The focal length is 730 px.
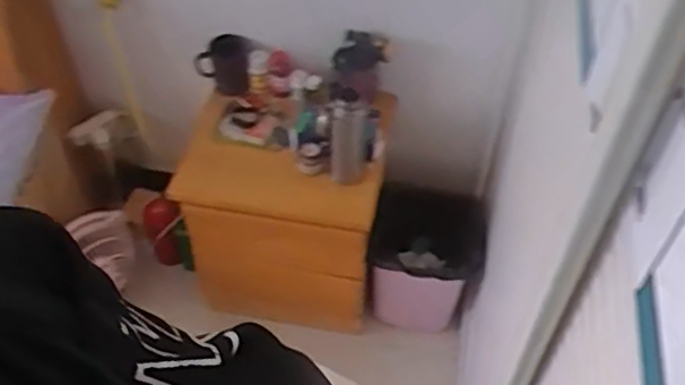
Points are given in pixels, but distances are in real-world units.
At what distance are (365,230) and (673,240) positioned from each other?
0.85 meters

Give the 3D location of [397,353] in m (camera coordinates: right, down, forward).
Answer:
(0.132, 0.388, 1.765)

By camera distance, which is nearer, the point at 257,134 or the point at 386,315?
the point at 257,134

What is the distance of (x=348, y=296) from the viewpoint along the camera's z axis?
1.67m

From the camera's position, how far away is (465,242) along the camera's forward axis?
1779 mm

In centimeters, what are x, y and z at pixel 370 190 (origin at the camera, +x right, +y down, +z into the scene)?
(5.3, -0.3, 139.7)

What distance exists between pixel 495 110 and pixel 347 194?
418mm

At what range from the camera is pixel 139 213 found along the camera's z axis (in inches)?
72.35

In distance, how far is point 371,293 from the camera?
1.65m

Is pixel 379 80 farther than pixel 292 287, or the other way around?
pixel 292 287

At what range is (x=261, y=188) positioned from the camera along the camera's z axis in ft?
4.83

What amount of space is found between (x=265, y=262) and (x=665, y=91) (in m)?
1.16

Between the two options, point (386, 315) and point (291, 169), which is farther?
point (386, 315)

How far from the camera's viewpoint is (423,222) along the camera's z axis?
1.74m

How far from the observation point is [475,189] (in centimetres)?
171.2

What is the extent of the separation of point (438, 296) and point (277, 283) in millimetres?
377

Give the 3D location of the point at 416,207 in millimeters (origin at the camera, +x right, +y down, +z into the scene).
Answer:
(173, 36, 1714)

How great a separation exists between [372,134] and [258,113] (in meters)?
0.27

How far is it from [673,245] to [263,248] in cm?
109.5

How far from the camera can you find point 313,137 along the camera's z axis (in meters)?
1.51

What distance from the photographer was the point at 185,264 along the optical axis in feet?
5.99
